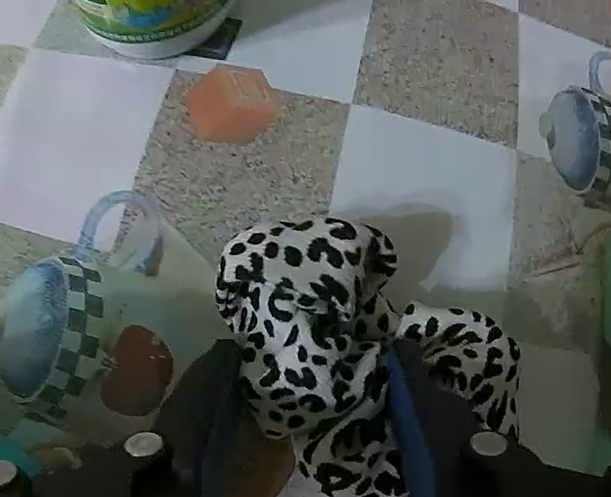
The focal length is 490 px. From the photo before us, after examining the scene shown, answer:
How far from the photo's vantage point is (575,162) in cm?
16.1

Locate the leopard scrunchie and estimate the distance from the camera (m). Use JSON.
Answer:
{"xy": [352, 350], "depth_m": 0.106}

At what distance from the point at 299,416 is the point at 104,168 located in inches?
3.90

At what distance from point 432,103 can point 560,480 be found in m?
0.13

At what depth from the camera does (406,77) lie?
0.532ft

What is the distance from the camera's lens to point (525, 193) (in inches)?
6.17

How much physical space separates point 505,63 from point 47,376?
0.20m

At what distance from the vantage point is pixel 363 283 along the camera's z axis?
112mm

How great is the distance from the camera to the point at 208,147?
15.1 cm

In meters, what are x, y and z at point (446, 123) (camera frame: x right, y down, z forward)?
(0.049, -0.043, 0.160)

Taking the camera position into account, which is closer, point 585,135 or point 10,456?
point 10,456

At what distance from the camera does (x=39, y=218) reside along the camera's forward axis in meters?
0.14

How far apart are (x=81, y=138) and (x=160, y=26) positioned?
0.152ft

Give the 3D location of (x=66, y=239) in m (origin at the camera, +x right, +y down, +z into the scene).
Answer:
(-0.076, -0.002, 0.141)

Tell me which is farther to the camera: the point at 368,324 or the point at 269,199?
the point at 269,199

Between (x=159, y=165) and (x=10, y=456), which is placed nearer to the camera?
(x=10, y=456)

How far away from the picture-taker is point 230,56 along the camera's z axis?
0.16m

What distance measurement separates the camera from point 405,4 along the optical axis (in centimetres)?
17.0
